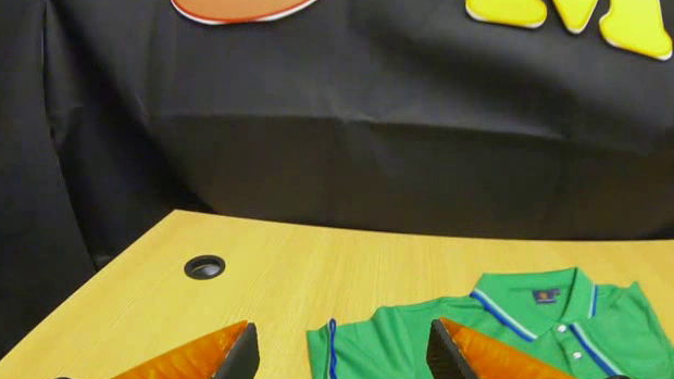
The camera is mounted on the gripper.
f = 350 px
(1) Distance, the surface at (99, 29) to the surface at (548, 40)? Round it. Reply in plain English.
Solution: Straight line: 26 in.
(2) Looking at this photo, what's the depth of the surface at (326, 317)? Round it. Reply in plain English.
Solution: It's about 12 in away.
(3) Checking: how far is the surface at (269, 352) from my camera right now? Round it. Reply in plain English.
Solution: Roughly 10 in.
